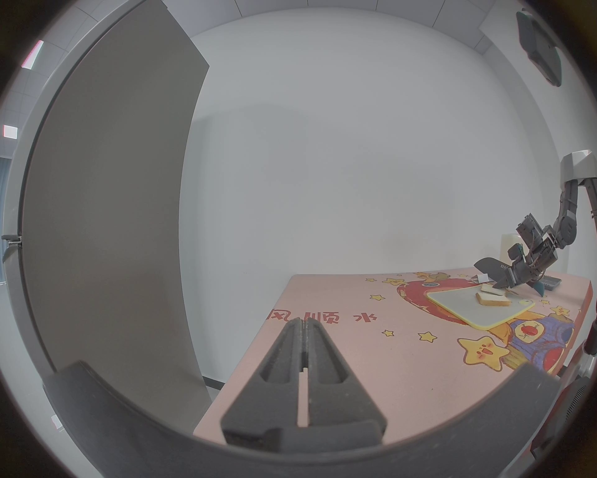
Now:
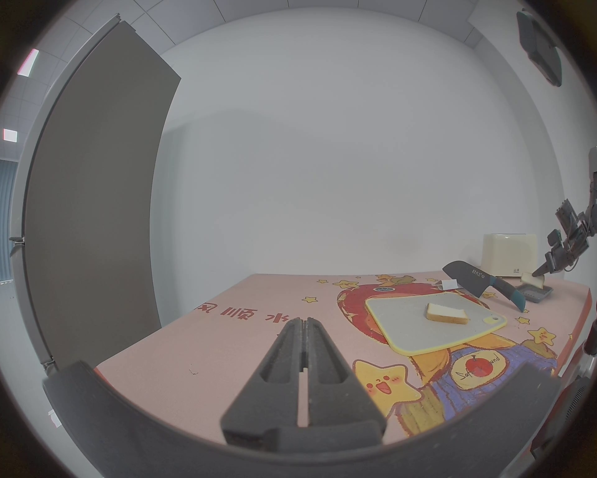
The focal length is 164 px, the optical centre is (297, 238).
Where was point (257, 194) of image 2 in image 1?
[298, 192]
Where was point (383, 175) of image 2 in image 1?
[417, 178]
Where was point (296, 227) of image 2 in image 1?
[339, 226]
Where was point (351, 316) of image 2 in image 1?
[424, 308]
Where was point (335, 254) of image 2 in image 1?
[376, 253]
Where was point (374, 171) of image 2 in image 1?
[410, 173]
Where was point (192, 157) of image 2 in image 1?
[221, 151]
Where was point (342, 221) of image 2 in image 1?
[383, 221]
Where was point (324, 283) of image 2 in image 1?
[375, 282]
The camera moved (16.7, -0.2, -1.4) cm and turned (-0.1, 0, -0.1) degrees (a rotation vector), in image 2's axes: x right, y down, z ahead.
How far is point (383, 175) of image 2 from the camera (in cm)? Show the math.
Same point in image 1: (417, 178)
Lens distortion: too large to triangulate
Depth by eye: about 59.5 cm
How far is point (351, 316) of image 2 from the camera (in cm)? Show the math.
Same point in image 1: (424, 308)
Lens distortion: too large to triangulate
Depth by eye: about 29.4 cm
